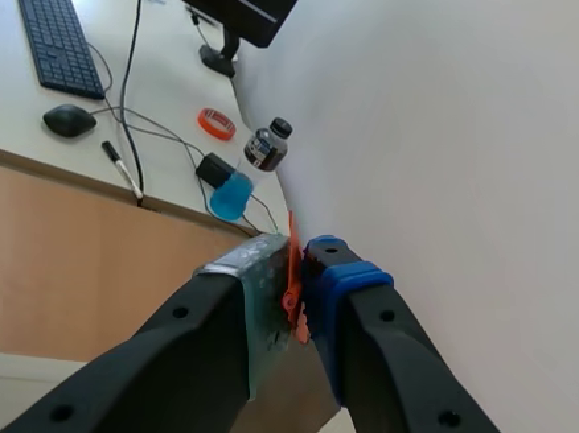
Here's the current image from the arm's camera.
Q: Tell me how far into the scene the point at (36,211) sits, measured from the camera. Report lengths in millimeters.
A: 785 mm
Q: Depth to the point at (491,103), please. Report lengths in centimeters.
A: 80.3 cm
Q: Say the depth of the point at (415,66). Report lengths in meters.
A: 0.973 m
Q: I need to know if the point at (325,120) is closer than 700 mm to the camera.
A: no
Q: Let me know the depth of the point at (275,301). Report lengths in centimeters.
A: 12.2 cm
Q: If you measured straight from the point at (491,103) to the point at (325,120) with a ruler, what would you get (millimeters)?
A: 450 mm
